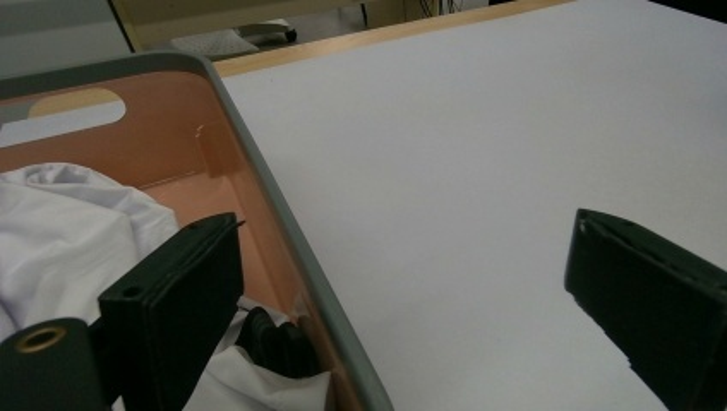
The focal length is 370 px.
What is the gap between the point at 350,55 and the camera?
1.394 feet

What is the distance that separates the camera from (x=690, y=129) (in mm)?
311

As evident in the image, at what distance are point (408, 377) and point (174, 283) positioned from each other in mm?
137

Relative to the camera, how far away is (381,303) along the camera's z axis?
199 mm

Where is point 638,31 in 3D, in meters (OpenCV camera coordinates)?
(0.343, -0.218, 0.461)

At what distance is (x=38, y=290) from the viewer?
152mm

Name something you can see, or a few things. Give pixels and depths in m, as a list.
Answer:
- white cloth (69,238): 0.164 m

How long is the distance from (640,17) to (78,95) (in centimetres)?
70.4

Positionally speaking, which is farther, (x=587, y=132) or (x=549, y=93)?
(x=549, y=93)

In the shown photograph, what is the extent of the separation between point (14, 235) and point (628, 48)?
22.24 inches

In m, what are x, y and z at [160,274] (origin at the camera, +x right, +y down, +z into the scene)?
(-0.035, 0.012, 0.064)

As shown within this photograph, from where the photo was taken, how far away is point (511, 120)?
1.063 feet

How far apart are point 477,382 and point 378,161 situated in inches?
6.64

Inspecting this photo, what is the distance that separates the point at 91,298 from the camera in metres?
0.151

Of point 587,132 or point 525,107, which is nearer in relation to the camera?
point 587,132

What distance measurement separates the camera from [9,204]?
0.550 ft

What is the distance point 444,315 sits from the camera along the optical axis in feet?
0.635

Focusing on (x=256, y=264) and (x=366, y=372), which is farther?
(x=256, y=264)
